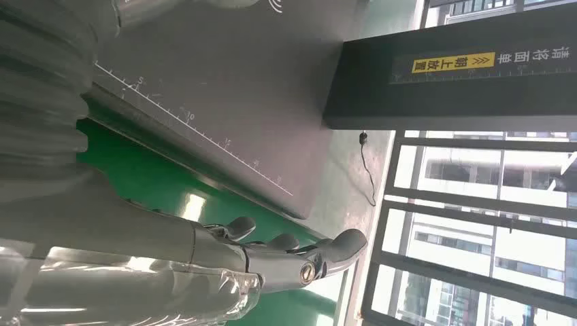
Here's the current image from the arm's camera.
- Please give distance of the point at 215,100 from the point at 395,92.
A) 23.5cm
B) 42.0cm
C) 75.0cm
- A
- I need the actual distance from the point at 183,201 to the point at 392,82, not the on-screen one.
A) 43.1cm
B) 29.5cm
- B
- Is the point at 183,201 more in the foreground than the point at 392,82?
A) No
B) Yes
- B
